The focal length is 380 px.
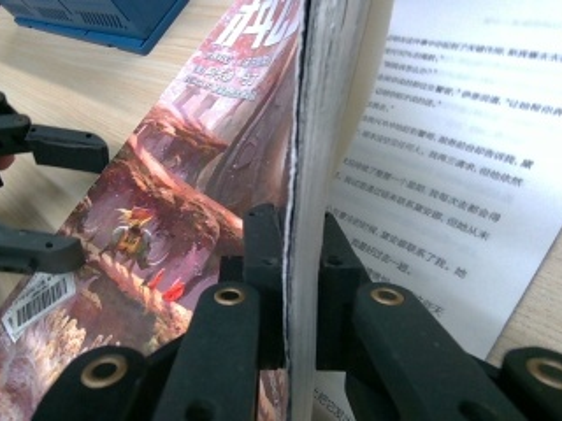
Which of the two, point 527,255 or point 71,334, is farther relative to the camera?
point 71,334

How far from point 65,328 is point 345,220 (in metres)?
0.138

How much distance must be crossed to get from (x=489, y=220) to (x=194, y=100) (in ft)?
0.503

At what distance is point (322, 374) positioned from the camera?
0.102m

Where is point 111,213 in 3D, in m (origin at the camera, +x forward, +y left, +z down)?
(0.191, 0.088, 0.001)

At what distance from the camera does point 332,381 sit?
0.100 meters

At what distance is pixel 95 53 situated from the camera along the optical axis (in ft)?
0.913

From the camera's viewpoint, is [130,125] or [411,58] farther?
[130,125]

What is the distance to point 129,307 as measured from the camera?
16.1 centimetres

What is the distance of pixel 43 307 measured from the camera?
18.3cm

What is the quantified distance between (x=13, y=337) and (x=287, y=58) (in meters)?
0.198

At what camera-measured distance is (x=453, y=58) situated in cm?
15.5

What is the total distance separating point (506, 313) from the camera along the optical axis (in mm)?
112

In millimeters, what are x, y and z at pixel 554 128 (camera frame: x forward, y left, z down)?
(129, -87, -26)

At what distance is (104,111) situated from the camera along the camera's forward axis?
23.9 centimetres

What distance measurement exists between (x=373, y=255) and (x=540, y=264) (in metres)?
0.046

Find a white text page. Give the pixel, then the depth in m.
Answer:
[461,167], 0.135 m

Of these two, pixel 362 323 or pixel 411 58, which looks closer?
pixel 362 323
